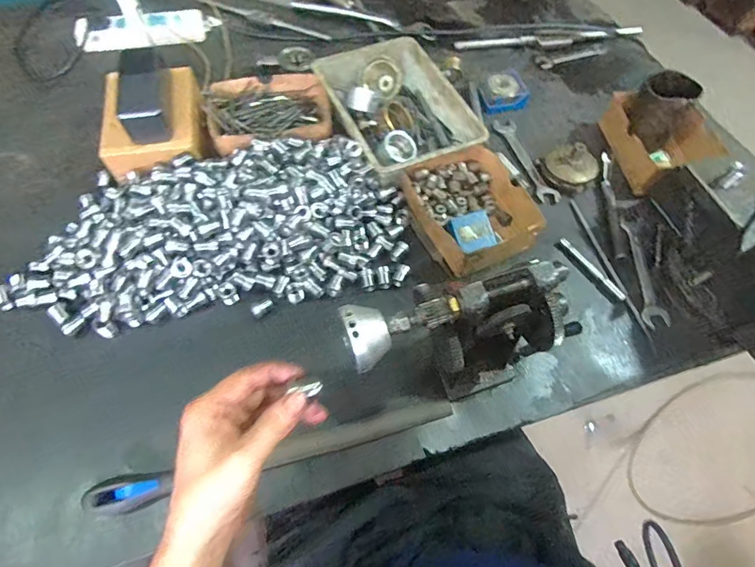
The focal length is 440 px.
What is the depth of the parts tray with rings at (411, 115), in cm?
65.0
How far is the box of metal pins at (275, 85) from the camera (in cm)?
64.9
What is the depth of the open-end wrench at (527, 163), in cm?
67.3
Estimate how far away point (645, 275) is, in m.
0.581
